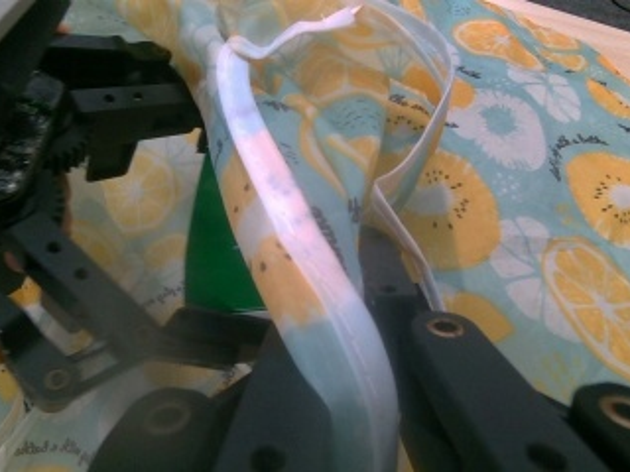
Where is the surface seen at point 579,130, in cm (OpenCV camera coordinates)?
(13.7, -5.5, 22.2)

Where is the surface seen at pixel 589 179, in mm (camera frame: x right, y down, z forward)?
(131, -27, 206)

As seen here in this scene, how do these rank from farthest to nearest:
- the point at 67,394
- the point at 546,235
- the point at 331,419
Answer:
the point at 546,235 > the point at 67,394 > the point at 331,419

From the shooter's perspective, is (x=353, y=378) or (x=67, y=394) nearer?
(x=353, y=378)

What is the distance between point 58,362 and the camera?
4.01 inches

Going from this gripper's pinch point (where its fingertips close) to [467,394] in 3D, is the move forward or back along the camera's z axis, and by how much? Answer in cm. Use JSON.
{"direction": "back", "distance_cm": 5.6}

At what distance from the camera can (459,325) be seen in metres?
0.071

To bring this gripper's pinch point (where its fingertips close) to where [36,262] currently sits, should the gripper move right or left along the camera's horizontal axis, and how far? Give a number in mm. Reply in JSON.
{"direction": "left", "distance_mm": 80}

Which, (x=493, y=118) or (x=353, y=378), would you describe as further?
(x=493, y=118)

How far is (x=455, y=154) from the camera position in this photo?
0.214 meters

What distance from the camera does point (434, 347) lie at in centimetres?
6.6

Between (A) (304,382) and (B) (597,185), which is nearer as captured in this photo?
(A) (304,382)

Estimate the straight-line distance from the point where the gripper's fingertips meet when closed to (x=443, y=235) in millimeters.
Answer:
99

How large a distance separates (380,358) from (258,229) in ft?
0.096

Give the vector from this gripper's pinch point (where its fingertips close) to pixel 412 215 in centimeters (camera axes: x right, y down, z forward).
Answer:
(3.8, -1.6, 8.7)

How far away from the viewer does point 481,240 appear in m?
0.195

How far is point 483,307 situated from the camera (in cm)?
18.1

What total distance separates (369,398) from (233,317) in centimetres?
5.8

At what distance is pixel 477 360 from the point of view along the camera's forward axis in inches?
2.45

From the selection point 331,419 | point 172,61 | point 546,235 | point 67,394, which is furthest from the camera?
point 546,235

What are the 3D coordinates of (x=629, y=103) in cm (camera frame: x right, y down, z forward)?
(17.6, -7.5, 24.1)

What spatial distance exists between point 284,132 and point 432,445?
0.285 feet

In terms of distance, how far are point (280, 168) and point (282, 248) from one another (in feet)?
0.054

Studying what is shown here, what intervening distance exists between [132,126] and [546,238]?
0.581ft

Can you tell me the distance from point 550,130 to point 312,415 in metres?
0.220

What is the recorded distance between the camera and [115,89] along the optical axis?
0.423 feet

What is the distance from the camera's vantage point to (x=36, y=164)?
119 mm
